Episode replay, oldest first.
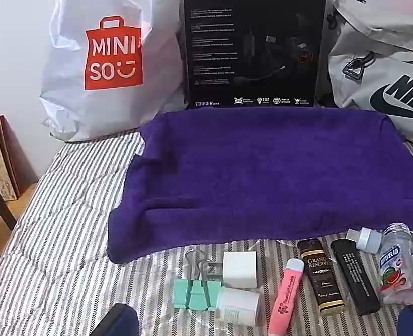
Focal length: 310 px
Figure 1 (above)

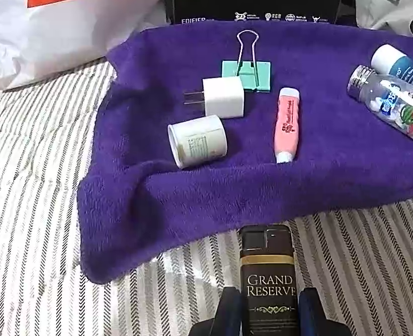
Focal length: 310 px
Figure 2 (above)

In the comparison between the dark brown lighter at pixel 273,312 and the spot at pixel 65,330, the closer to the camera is the dark brown lighter at pixel 273,312.
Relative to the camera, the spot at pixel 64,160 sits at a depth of 22.2 cm.
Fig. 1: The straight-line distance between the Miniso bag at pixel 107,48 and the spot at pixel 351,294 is 40.5 cm.
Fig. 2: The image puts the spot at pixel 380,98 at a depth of 21.7 cm.
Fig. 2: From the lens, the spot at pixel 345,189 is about 16.1 cm away.
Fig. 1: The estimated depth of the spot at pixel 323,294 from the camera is 22.5 cm.
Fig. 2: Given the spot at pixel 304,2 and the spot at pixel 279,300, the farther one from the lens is the spot at pixel 304,2.
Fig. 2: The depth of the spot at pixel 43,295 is 15.3 cm.
